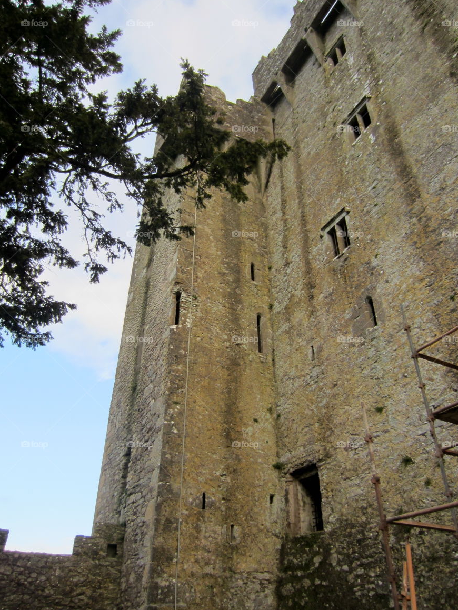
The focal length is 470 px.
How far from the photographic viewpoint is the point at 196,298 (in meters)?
12.0

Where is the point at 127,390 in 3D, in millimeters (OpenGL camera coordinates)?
(-2774, -2325, -12815)

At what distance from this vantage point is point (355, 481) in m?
8.33

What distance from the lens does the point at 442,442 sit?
23.4 ft

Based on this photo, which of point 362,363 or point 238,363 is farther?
point 238,363

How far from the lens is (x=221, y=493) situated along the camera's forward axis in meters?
9.51

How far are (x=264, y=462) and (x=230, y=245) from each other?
625 cm

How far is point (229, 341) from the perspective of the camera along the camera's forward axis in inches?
464

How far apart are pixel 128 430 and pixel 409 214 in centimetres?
817

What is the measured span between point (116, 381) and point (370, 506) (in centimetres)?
872

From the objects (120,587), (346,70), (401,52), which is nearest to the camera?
(120,587)

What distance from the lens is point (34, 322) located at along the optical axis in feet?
30.8

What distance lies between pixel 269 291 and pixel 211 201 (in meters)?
3.37

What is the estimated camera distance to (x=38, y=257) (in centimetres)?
940

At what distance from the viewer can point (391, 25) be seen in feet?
38.8

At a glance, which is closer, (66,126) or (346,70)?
(66,126)

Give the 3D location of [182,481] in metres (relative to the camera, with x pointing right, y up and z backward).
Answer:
(-0.90, -3.45, -9.17)

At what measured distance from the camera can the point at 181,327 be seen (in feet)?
37.0

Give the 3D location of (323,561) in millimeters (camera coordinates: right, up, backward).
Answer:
(1686, -4576, -8329)

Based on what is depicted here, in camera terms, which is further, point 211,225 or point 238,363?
point 211,225

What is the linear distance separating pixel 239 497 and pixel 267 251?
24.3 ft

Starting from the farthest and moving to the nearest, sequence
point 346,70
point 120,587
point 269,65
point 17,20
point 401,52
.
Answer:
point 269,65 → point 346,70 → point 401,52 → point 120,587 → point 17,20

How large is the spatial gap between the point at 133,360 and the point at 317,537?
6.82 meters
